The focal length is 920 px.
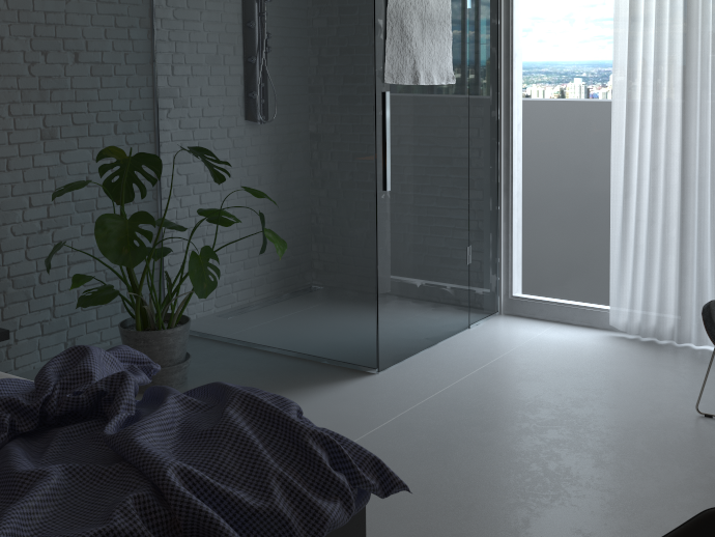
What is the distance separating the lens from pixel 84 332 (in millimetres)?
4628

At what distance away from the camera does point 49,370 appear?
2.34 meters

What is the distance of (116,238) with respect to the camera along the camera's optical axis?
139 inches

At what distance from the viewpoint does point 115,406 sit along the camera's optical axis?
2163mm

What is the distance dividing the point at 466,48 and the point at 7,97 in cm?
219

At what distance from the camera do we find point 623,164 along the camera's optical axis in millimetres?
4538

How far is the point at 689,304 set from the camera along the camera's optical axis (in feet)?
14.7

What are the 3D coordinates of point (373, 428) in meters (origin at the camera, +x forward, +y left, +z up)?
(3.61, -0.06, -0.61)

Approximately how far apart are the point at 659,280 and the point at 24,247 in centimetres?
304

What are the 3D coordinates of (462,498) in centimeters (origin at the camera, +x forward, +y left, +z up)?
(303, -34, -73)

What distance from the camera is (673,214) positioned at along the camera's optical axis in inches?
174

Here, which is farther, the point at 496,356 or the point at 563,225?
the point at 563,225

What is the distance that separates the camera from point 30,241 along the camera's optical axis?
431 centimetres

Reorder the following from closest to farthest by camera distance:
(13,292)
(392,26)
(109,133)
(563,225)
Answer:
(392,26), (13,292), (109,133), (563,225)

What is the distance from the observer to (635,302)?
15.1ft

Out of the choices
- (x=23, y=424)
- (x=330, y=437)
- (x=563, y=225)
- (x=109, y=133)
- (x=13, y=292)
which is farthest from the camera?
(x=563, y=225)

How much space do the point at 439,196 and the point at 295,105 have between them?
0.85 m

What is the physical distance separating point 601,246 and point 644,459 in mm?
1747

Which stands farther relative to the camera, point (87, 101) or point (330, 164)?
point (87, 101)

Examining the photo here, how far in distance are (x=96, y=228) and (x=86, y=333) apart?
127 centimetres

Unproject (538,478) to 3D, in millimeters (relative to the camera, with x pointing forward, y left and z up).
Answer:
(3143, -608, -698)

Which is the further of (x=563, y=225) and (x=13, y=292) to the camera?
(x=563, y=225)

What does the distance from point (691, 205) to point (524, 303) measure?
3.63ft
